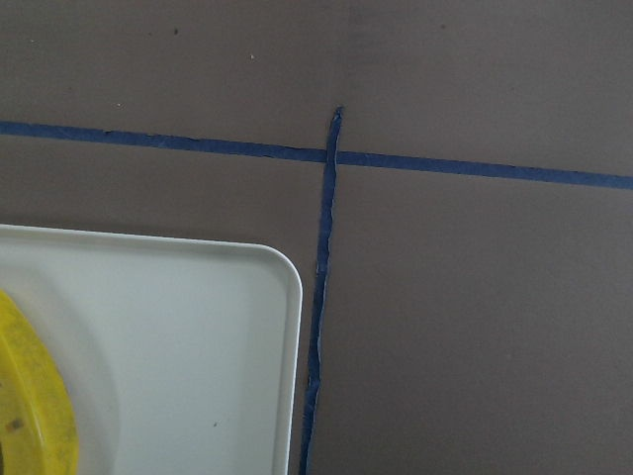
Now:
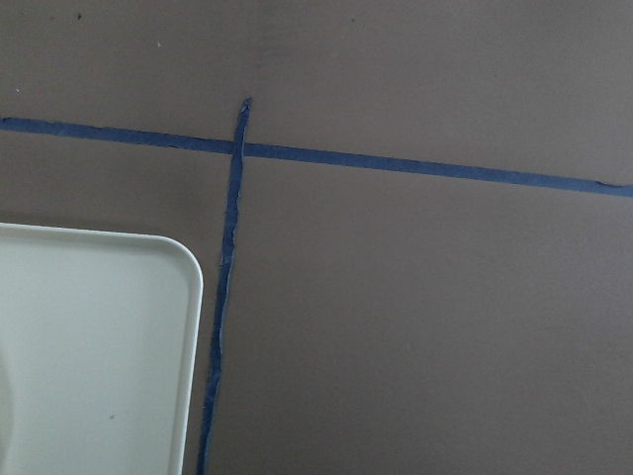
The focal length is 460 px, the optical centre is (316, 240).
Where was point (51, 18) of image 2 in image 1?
[149, 34]
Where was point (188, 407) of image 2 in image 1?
[289, 415]
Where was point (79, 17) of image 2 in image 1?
[176, 32]
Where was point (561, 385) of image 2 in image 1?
out of view
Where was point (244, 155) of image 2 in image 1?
[337, 164]
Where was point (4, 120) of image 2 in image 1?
[106, 133]
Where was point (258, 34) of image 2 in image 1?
[348, 42]
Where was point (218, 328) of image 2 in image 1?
[315, 336]
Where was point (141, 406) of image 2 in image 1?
[243, 414]
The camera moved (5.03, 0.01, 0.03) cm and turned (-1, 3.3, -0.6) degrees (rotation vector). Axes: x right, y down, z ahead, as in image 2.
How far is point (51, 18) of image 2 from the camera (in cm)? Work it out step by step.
Same point in image 1: (149, 34)
Lens distortion: small
Corrected for the turn = (149, 34) rotated by (1, -3.3, 0.6) degrees = (119, 17)
Disparity in x = 119 - 51 = 68 px
Pixels from centre = 119 - 316 = -197 px
Depth = (focal length · move right - pixels from centre · move ahead) / disparity = (460 · 5.03 - (-197) · 0.03) / 68 = (2313.8 - (-5.91)) / 68 = 2319.71 / 68 = 34.1 cm
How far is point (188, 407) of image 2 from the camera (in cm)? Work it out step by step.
Same point in image 1: (289, 415)
Lens distortion: small
Corrected for the turn = (289, 415) rotated by (1, -3.3, 0.6) degrees = (261, 406)
Disparity in x = 261 - 188 = 73 px
Pixels from centre = 261 - 316 = -55 px
Depth = (focal length · move right - pixels from centre · move ahead) / disparity = (460 · 5.03 - (-55) · 0.03) / 73 = (2313.8 - (-1.65)) / 73 = 2315.45 / 73 = 31.7 cm
